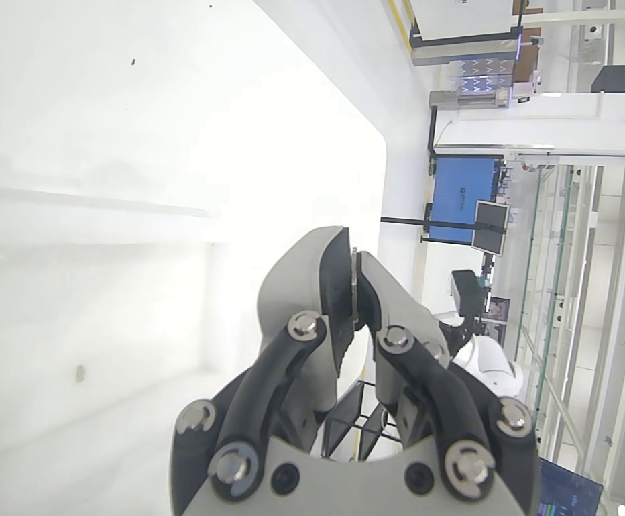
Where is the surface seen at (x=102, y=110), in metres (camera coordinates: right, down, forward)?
(-0.140, -0.098, 0.222)

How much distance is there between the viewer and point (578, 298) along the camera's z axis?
15.240 feet

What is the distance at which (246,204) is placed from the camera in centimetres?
35.9

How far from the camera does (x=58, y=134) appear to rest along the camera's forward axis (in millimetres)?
203

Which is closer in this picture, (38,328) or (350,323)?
(350,323)

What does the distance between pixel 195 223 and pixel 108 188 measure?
77 mm

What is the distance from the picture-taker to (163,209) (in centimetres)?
27.2

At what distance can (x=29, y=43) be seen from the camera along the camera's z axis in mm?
181

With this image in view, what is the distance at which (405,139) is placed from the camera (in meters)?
3.48

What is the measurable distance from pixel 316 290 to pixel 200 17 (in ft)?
0.95

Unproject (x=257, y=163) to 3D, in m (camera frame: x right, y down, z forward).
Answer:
(-0.062, -0.106, 0.366)

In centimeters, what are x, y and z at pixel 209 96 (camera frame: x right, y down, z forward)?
(-9.3, -14.6, 29.6)

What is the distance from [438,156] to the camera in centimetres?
441.3

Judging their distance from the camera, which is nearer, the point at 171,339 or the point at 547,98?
the point at 171,339

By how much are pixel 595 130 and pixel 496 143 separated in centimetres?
113.7

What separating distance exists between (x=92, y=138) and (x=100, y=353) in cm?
14.4

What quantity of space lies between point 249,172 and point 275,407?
312mm

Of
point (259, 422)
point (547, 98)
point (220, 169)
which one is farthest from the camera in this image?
point (547, 98)

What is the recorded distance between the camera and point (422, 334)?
3.68 inches

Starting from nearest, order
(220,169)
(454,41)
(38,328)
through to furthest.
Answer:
(38,328) → (220,169) → (454,41)

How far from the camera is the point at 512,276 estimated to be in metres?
5.23

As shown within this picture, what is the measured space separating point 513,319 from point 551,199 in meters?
2.17

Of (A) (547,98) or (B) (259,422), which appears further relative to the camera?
(A) (547,98)
